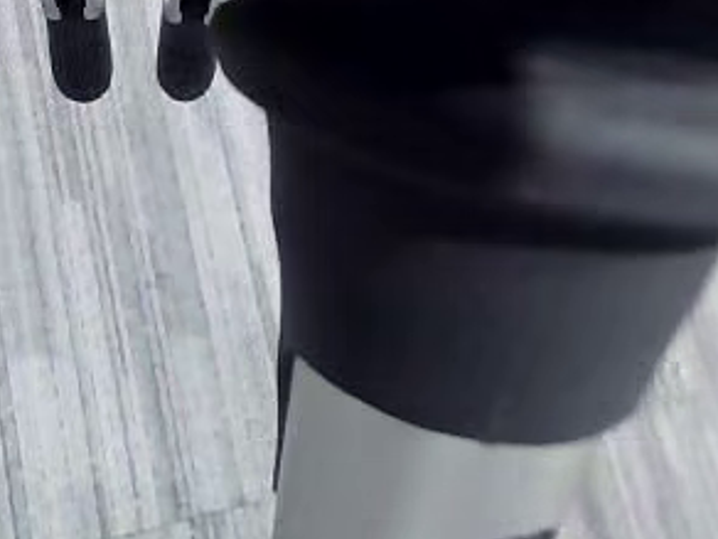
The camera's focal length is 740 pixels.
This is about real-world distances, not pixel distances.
<question>What's the as-the-crow-flies distance from the spot at pixel (709, 454) to the spot at pixel (207, 242)? A rough figure will do. Use a full sentence.</question>
<answer>A straight line from the spot at pixel (709, 454) to the spot at pixel (207, 242) would be 54 centimeters long.</answer>
<question>how far away is the spot at pixel (279, 178) from the camera in this shot
A rough figure will do. Tell me briefly.</question>
<answer>The spot at pixel (279, 178) sits 6 centimeters from the camera.</answer>
<question>Which is nearer to the camera, would you say: the spot at pixel (74, 478) or the spot at pixel (259, 338)? Use a full sentence.</question>
<answer>From the camera's viewpoint, the closer of the spot at pixel (74, 478) and the spot at pixel (259, 338) is the spot at pixel (74, 478).</answer>
